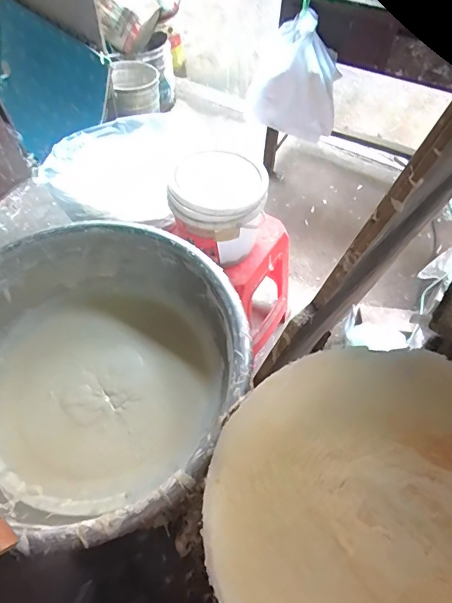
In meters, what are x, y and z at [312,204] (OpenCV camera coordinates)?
(0.393, -0.441, 1.929)

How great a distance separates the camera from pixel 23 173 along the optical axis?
1.905 meters

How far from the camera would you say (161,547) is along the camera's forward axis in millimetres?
1163

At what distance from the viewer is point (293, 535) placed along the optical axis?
0.432m

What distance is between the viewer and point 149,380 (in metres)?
0.885

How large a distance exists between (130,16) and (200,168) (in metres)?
1.377

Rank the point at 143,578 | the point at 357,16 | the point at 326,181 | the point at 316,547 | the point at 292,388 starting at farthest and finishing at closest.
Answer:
the point at 326,181 > the point at 357,16 > the point at 143,578 > the point at 292,388 > the point at 316,547

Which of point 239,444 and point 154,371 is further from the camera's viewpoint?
point 154,371

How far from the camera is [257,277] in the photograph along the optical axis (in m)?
1.157

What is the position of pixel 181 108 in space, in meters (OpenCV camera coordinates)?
(-0.251, -1.081, 2.367)

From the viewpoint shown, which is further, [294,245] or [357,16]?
[294,245]

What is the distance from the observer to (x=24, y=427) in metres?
0.831

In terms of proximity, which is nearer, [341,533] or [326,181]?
[341,533]

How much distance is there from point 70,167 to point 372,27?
105.7 centimetres

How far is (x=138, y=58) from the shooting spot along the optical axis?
2.141 m

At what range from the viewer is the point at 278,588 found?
41.0 cm

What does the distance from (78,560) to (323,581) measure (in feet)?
3.307

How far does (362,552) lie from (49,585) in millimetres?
1090

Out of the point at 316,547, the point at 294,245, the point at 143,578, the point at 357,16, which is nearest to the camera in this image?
the point at 316,547

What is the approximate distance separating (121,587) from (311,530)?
0.944 m

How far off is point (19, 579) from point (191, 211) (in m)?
1.099

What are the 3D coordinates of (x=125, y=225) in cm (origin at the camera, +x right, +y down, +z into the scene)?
(-20.1, -15.2, 84.5)

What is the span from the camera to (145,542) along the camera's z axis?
1.177 metres
